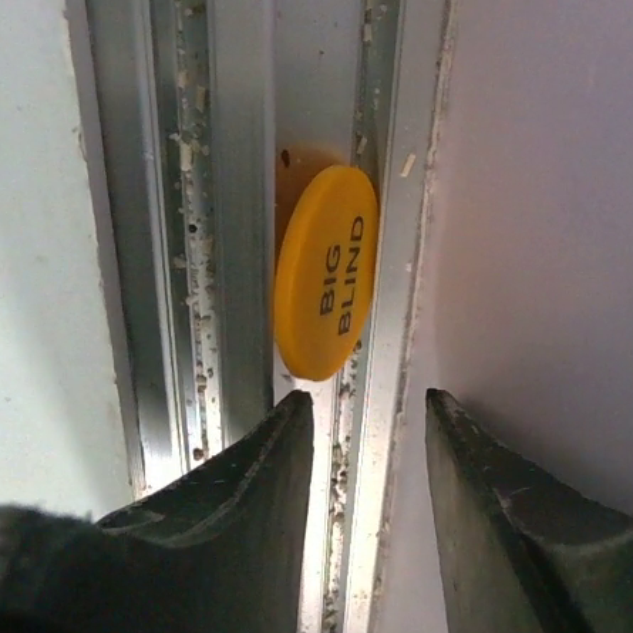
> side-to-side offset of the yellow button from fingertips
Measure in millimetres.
Left by 8 millimeters
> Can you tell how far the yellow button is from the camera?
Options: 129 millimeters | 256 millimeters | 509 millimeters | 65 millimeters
129 millimeters
